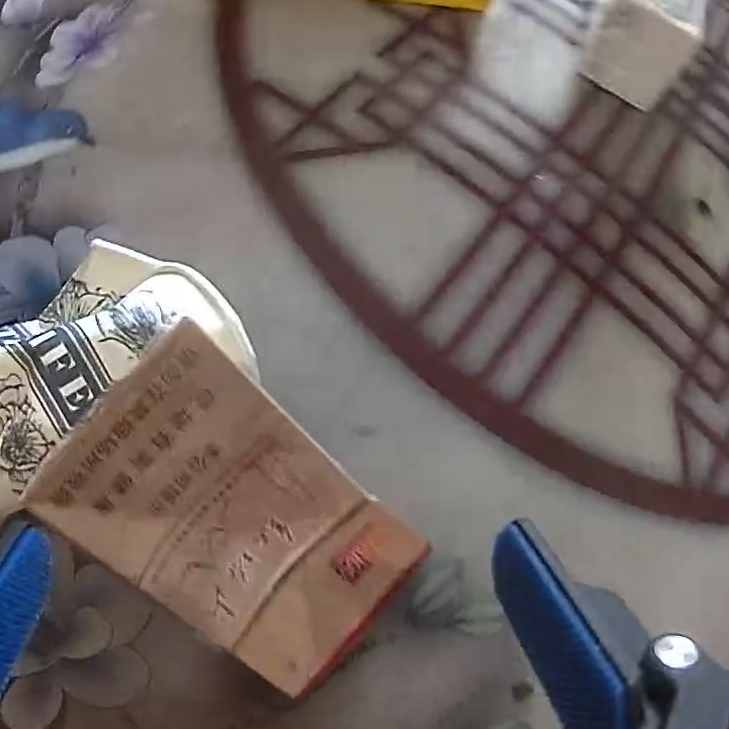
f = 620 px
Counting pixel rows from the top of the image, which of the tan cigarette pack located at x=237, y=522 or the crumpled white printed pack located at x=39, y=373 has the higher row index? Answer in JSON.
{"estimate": "the tan cigarette pack"}
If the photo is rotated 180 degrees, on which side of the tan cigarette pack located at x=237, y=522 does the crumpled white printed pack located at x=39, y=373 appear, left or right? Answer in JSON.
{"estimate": "right"}
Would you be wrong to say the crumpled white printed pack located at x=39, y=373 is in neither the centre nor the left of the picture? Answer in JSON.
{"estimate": "yes"}
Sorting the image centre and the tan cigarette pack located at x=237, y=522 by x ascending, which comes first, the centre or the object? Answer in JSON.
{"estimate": "the object"}
